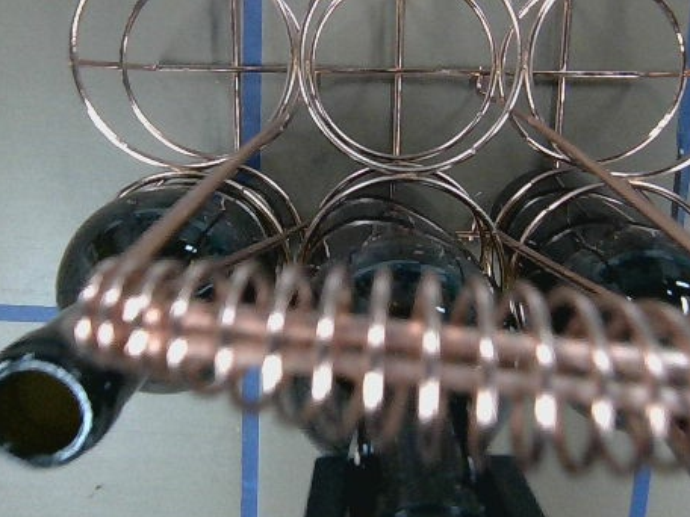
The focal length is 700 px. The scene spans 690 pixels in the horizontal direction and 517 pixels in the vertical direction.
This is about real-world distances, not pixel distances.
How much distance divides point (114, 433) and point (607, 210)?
309 millimetres

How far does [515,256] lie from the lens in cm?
29.5

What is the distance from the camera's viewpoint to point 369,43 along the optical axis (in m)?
0.369

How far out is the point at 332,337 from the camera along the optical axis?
0.132 metres

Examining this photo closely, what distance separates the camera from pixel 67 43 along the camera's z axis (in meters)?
0.374

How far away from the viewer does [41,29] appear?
37.4 cm

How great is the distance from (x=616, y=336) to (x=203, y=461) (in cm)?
29.5

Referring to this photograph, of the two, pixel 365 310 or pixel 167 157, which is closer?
pixel 365 310

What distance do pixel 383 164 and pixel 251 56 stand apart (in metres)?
0.091

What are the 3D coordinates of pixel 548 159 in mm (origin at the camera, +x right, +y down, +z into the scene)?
(112, -54, 379)

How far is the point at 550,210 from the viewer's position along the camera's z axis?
0.982ft

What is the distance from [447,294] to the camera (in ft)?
0.650

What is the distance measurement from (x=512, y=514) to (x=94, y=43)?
33.9 centimetres

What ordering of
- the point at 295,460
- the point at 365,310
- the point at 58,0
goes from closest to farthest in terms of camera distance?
the point at 365,310 < the point at 58,0 < the point at 295,460

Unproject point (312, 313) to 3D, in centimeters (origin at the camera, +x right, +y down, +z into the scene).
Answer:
(-0.6, 1.1, 14.1)

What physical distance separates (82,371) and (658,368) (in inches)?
4.69

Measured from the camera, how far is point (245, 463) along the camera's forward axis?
42.8 centimetres

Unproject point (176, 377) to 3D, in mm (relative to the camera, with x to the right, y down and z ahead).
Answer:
(-36, 25, 150)

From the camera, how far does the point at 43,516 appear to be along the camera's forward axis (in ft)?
1.448

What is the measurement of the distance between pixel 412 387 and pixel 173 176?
18.7 centimetres

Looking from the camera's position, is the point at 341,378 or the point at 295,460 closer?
the point at 341,378

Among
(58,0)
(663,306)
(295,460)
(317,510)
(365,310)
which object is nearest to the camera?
(317,510)

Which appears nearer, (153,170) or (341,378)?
(341,378)
